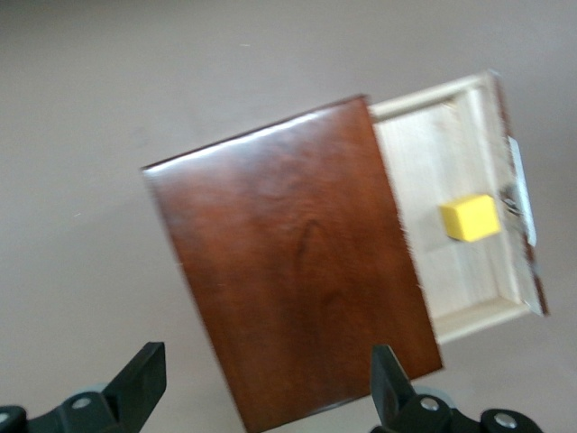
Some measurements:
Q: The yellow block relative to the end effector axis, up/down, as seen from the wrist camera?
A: Up by 4.1 cm.
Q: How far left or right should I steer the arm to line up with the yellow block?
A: Right by 24.2 cm.
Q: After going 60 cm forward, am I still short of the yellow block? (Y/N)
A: N.
